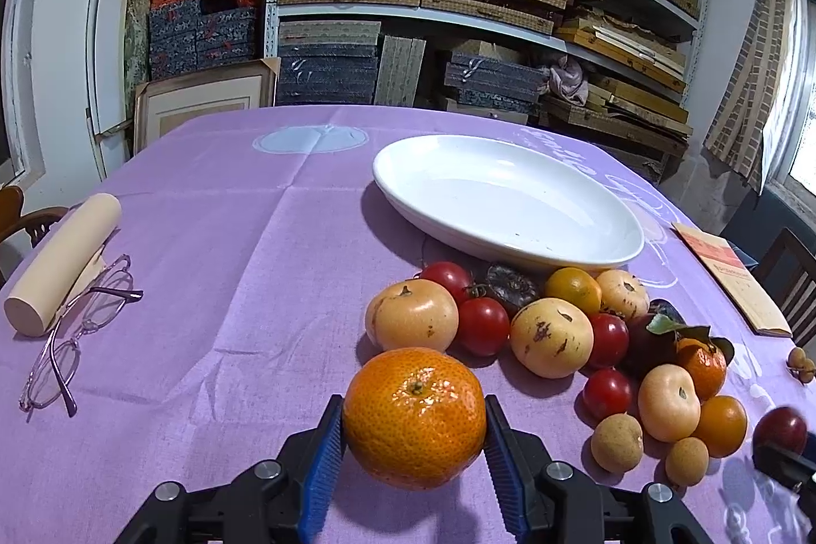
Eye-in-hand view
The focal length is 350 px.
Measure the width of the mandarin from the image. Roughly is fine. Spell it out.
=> four centimetres
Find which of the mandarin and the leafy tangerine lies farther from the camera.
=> the leafy tangerine
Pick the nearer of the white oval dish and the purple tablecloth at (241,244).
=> the purple tablecloth
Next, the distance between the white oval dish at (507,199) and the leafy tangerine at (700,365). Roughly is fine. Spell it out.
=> twenty-four centimetres
